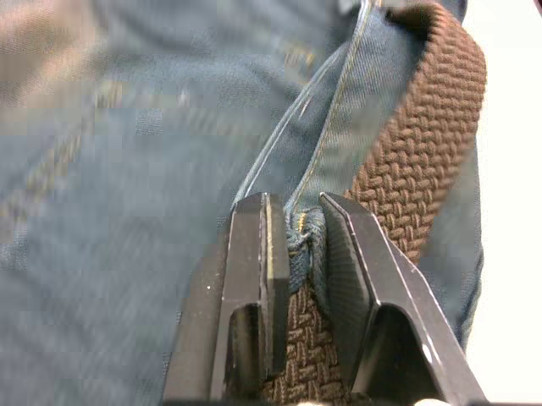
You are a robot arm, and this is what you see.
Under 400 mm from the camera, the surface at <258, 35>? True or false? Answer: True.
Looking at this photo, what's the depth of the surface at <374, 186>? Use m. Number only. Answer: 0.100
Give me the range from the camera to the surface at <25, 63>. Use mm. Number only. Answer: 153
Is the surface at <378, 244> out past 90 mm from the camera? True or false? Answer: False.
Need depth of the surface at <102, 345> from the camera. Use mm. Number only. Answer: 98
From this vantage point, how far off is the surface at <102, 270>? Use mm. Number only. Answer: 109
